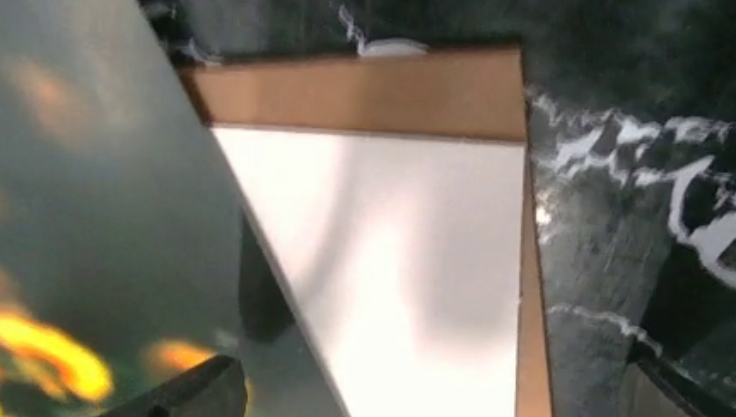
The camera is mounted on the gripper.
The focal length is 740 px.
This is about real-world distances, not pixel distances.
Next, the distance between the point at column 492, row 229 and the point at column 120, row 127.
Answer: 0.064 m
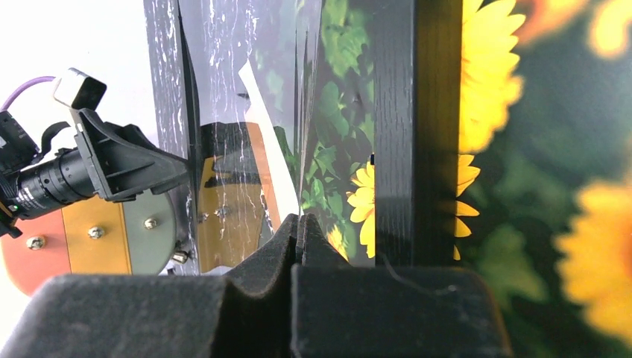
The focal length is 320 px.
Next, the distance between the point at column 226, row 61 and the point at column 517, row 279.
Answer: 0.299 m
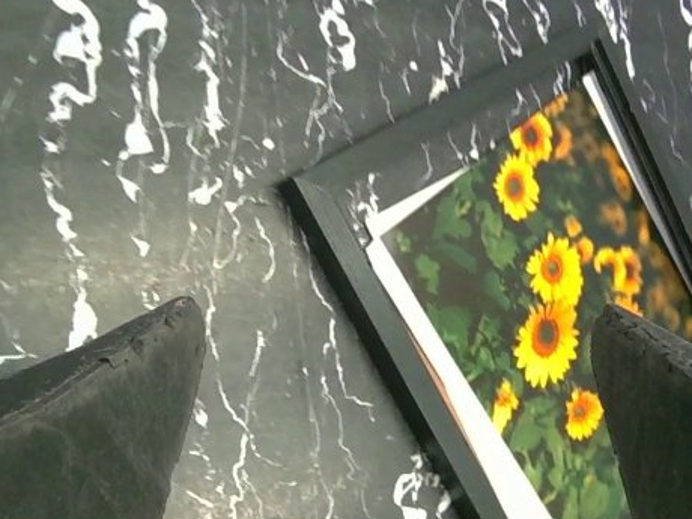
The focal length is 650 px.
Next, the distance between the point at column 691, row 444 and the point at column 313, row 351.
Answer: 0.338 m
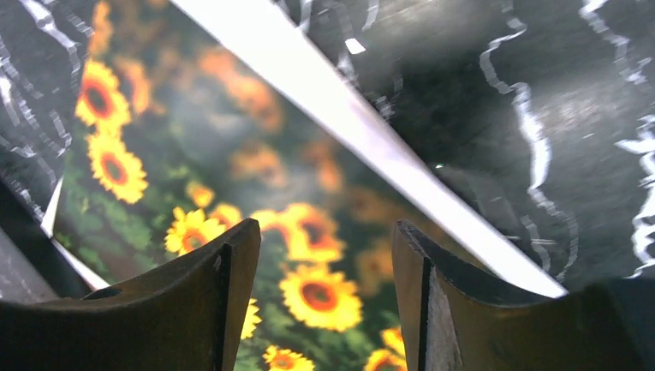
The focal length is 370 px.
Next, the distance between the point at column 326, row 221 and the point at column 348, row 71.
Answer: 0.085 m
